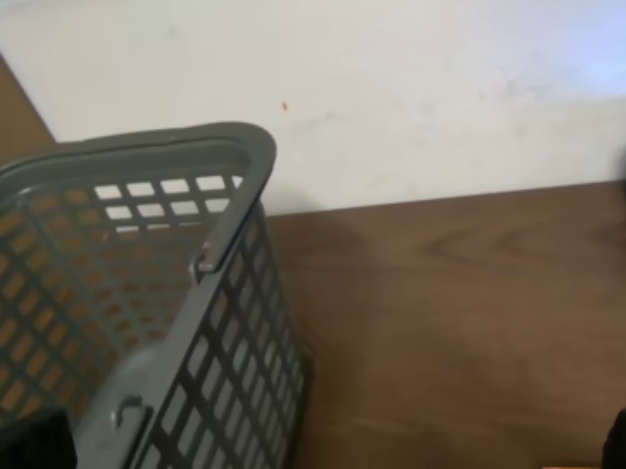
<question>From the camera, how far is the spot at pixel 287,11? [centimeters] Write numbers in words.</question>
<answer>Sixty-four centimetres</answer>
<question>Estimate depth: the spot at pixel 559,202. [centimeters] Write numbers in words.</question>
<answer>Sixty-nine centimetres</answer>
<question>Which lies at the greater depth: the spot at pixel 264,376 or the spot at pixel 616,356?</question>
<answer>The spot at pixel 616,356</answer>
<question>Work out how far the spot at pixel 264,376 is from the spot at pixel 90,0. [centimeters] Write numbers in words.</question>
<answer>Fifty-one centimetres</answer>
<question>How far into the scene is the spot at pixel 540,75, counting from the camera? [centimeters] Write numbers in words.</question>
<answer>Sixty-three centimetres</answer>
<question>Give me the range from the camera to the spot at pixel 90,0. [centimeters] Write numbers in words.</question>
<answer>Sixty-eight centimetres</answer>
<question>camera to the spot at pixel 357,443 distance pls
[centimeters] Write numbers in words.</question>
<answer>Fifty-two centimetres</answer>
